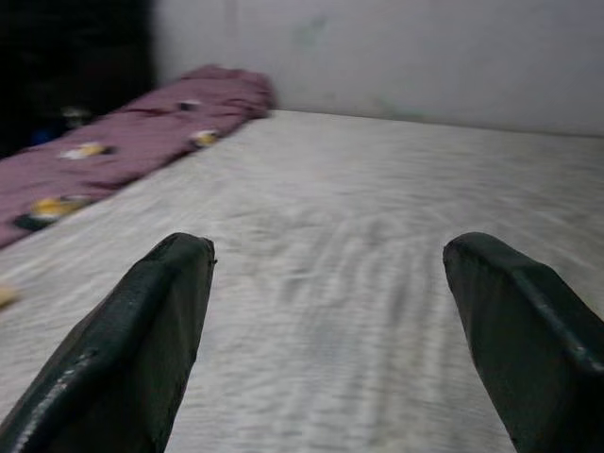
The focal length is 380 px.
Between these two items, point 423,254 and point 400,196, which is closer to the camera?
point 423,254

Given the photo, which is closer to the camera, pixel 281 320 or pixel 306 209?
pixel 281 320

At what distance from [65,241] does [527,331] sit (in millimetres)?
737

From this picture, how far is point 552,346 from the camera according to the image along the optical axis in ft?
0.203

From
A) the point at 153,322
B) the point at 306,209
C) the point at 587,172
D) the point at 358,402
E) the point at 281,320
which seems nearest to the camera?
the point at 153,322

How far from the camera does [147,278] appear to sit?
0.229 feet

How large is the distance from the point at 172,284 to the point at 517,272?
0.215 feet

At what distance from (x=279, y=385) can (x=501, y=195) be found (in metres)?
0.641

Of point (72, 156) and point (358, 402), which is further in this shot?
point (72, 156)

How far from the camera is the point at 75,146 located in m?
1.019

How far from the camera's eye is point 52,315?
0.496 metres

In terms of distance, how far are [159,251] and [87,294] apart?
0.528m

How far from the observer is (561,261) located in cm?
58.7

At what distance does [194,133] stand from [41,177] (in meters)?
0.397

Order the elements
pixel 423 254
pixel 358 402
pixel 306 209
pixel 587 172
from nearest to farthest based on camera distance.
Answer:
pixel 358 402 → pixel 423 254 → pixel 306 209 → pixel 587 172

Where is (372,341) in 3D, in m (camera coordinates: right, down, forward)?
(0.084, 0.137, 0.451)

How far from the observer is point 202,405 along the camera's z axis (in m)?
0.380

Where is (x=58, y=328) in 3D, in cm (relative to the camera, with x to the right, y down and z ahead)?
(-29.9, 12.9, 47.5)

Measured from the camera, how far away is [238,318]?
1.594 ft

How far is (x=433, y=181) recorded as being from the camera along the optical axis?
858mm

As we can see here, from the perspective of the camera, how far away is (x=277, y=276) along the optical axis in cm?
55.9

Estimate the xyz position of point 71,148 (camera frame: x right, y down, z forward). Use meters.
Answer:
(-0.603, -0.199, 1.010)

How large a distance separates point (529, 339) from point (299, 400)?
0.354m
